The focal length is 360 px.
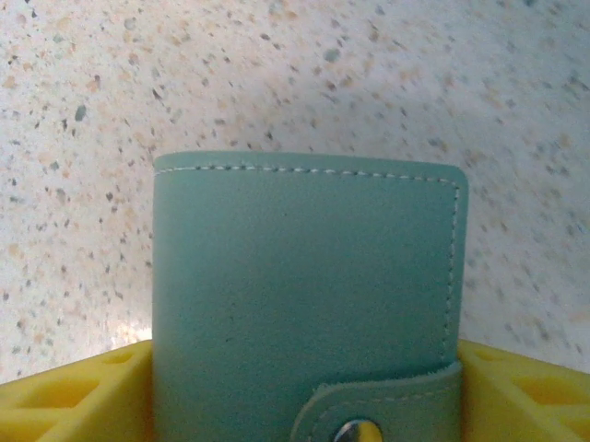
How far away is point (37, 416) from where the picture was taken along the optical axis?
0.191 feet

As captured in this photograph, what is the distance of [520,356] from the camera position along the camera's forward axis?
0.253 ft

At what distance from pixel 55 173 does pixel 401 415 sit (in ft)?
0.414

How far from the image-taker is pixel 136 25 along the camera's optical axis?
117mm

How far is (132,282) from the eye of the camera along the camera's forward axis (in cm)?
12.1

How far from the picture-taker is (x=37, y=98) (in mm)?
120

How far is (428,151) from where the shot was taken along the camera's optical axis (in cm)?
11.4

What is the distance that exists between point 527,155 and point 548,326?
5.5 cm

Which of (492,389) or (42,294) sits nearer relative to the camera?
(492,389)

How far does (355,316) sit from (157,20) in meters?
0.112

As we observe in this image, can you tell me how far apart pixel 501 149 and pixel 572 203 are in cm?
2.8

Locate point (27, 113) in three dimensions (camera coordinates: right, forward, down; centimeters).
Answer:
(-9.1, 12.0, -3.8)

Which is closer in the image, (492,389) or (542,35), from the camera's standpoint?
(492,389)

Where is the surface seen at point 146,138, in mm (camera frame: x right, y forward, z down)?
(-50, 119, -29)

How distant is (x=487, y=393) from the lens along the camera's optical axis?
2.70 inches

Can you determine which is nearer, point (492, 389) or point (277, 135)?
point (492, 389)

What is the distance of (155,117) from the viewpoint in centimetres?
11.8
